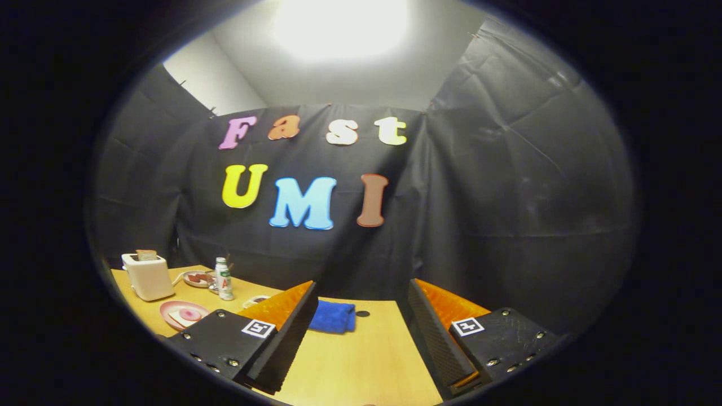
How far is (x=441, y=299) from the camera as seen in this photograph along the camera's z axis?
104 millimetres

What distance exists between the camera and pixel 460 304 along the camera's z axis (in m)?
0.090

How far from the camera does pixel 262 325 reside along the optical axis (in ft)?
0.198

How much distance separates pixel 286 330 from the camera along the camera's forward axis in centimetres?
6.6

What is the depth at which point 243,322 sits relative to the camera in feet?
0.188
